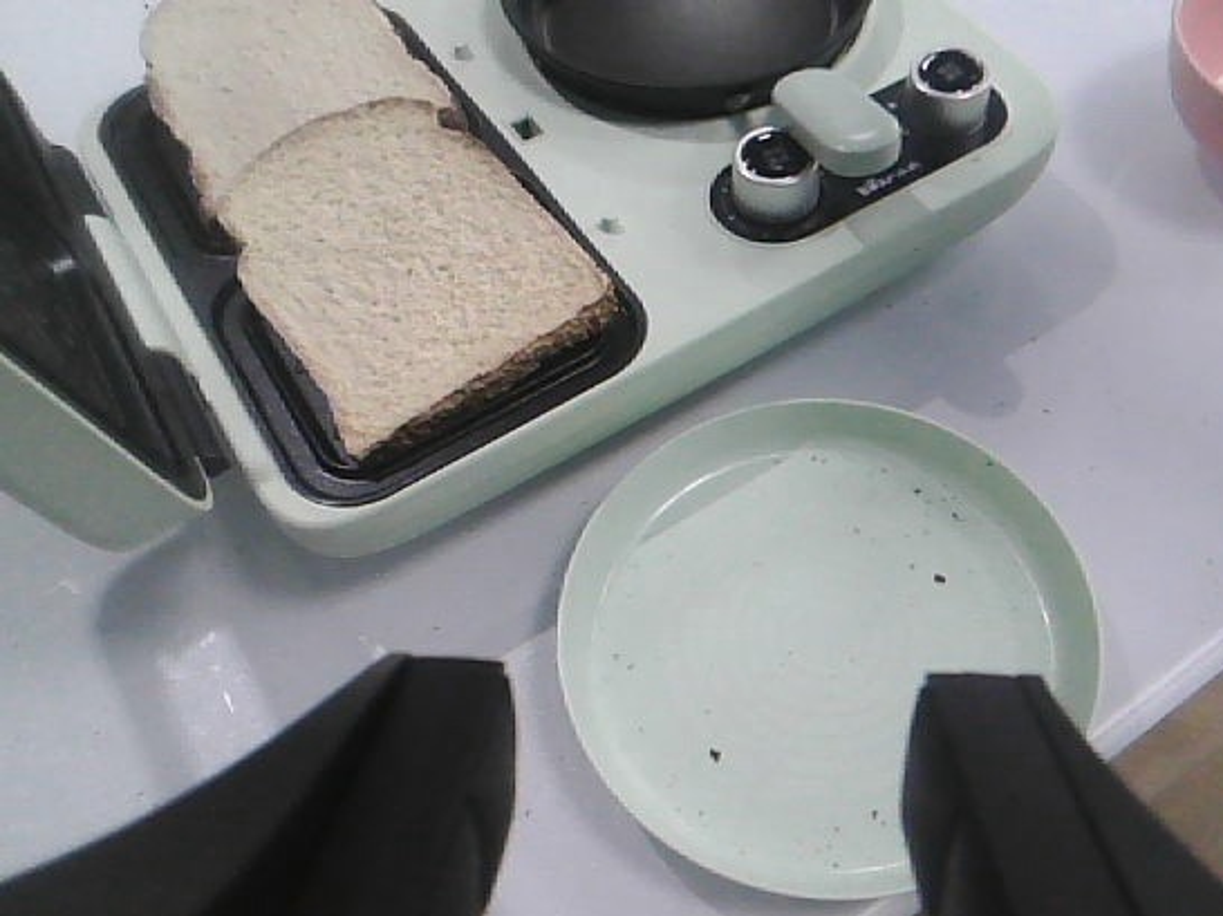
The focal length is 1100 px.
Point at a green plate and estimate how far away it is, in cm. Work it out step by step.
Pixel: (809, 554)
Opposite edges: (630, 809), (1002, 465)
Apparent size = sqrt((1002 - 630)^2 + (809 - 465)^2) = 507 px
Actual size: about 18.4 cm
Depth = focal length * actual size / apparent size = 1100 * 18.4 / 507 = 39.9 cm
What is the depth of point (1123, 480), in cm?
43.2
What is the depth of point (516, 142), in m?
0.45
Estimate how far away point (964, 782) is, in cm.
9.6
